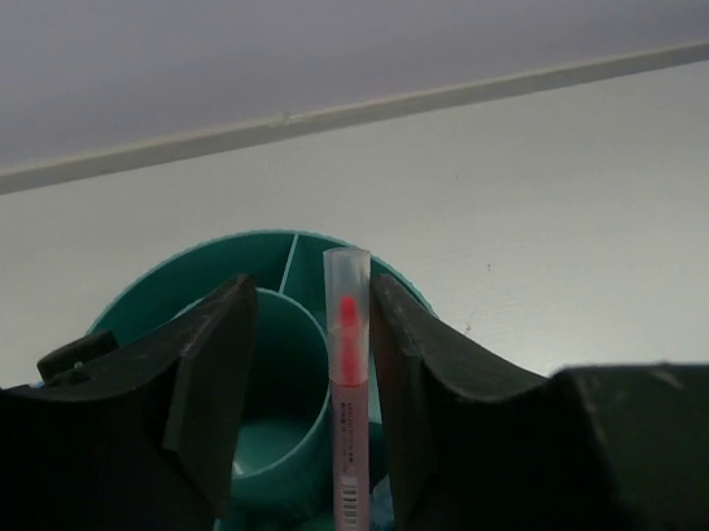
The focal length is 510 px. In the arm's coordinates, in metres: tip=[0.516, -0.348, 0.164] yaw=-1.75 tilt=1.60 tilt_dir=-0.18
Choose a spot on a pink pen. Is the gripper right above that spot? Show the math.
Pink pen: at (353, 437)
Where the gripper would land: (315, 322)
Error right in the picture ≈ 0.011 m
Error up in the picture ≈ -0.040 m
Picture right, in the arm's axes = (cos(yaw), sin(yaw)) = (cos(-1.75), sin(-1.75)) = (-0.178, -0.984)
Picture up, in the arm's axes = (-sin(yaw), cos(yaw)) = (0.984, -0.178)
Move = error right * picture right + error up * picture up = 0.011 * (-0.178, -0.984) + (-0.040) * (0.984, -0.178) = (-0.041, -0.004) m
New position = tip + move = (0.516, -0.348) + (-0.041, -0.004) = (0.475, -0.352) m
Distance to move = sqrt((-0.041)^2 + (-0.004)^2) = 0.041 m
Lined up (within 0.02 m)? 0.041 >= 0.02, so no
